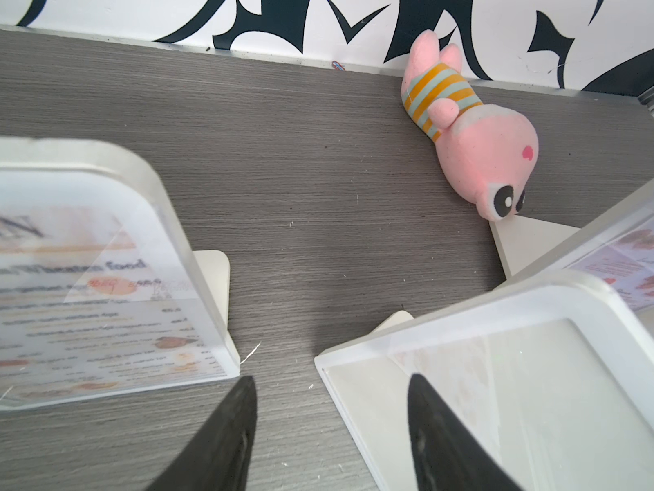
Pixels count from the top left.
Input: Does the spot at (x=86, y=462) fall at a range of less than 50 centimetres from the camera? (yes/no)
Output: Yes
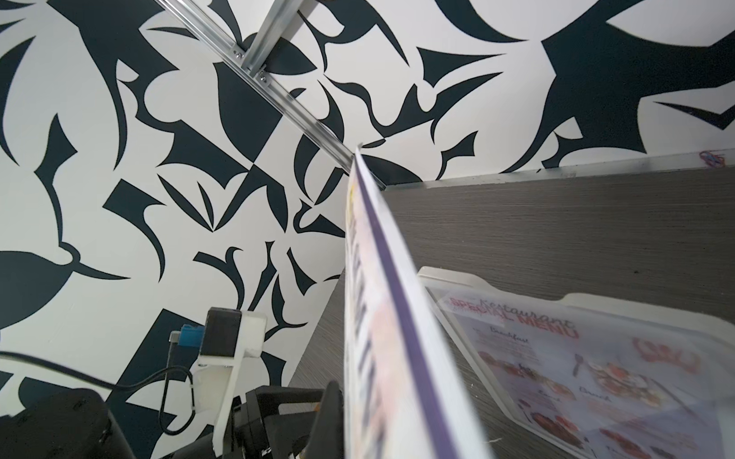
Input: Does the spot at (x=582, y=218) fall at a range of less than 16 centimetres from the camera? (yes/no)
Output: No
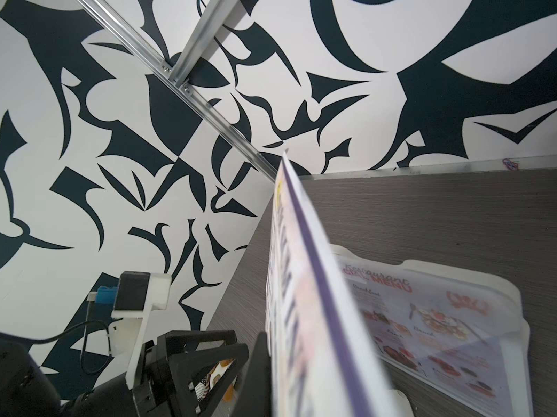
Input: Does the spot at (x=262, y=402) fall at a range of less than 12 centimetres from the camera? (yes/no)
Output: Yes
